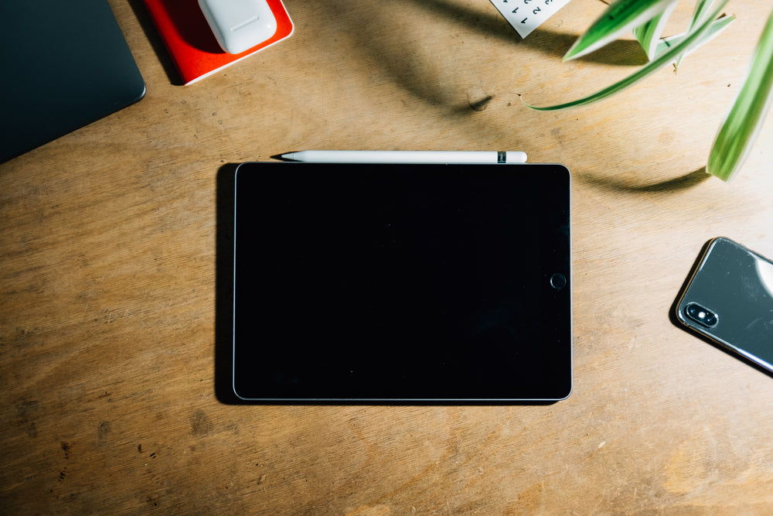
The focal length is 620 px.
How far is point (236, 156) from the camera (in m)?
0.469
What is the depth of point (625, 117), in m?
0.476
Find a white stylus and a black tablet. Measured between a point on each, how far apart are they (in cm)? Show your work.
White stylus: pixel (408, 155), depth ≈ 46.1 cm
Black tablet: pixel (402, 283), depth ≈ 45.3 cm
Gap across the image ≈ 9.4 cm
Depth gap = 46.1 - 45.3 = 0.8 cm
Total distance = √(gap across the image² + depth gap²) = √(9.4² + 0.8²) = 9.4 cm
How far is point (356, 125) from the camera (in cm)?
47.3
